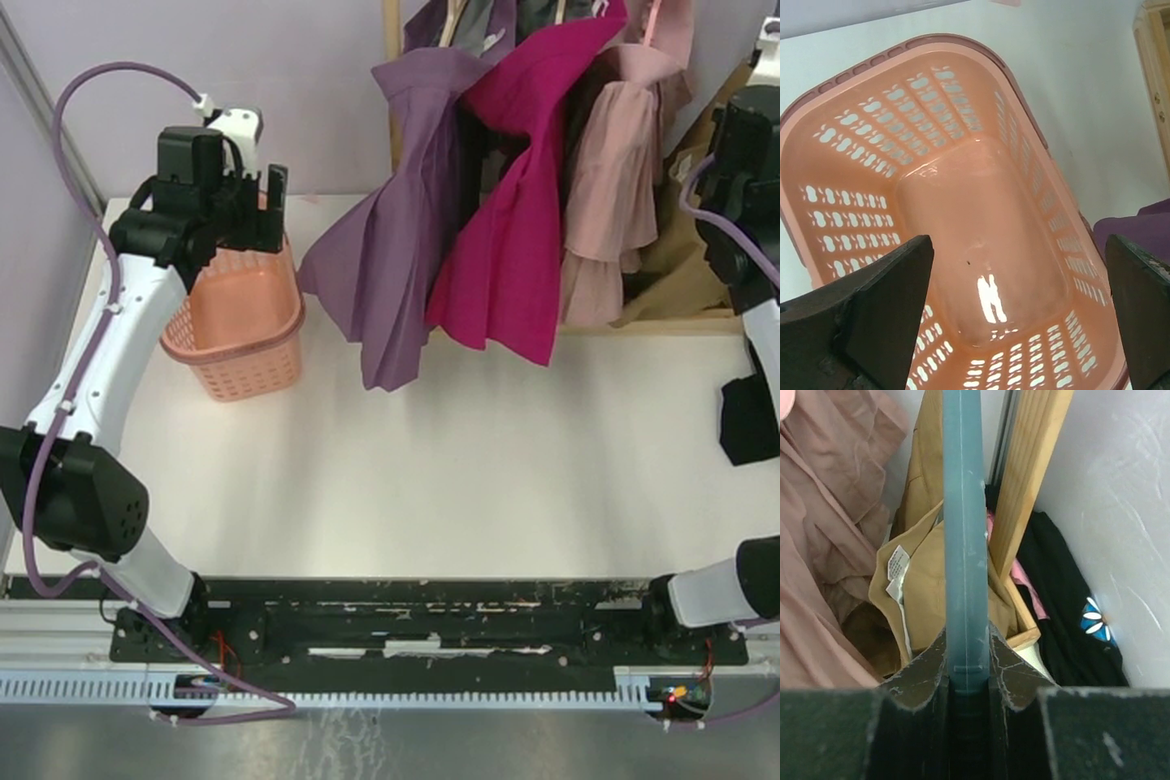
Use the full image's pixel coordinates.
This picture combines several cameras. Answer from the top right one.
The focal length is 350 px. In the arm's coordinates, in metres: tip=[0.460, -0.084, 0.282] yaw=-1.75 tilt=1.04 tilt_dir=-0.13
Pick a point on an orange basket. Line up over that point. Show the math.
Orange basket: at (835, 81)
Going straight down, the gripper lands at: (1039, 246)
Error right in the picture ≈ -0.139 m
Error up in the picture ≈ 0.116 m
Picture right, in the arm's axes = (cos(yaw), sin(yaw)) = (cos(-1.75), sin(-1.75)) = (-0.178, -0.984)
Picture up, in the arm's axes = (-sin(yaw), cos(yaw)) = (0.984, -0.178)
Move = error right * picture right + error up * picture up = -0.139 * (-0.178, -0.984) + 0.116 * (0.984, -0.178) = (0.139, 0.116) m
Goal = tip + move = (0.460, -0.084) + (0.139, 0.116) = (0.599, 0.032) m
Length of the move = sqrt(0.139^2 + 0.116^2) = 0.181 m
Lined up before moving (within 0.02 m)? 0.181 >= 0.02, so no
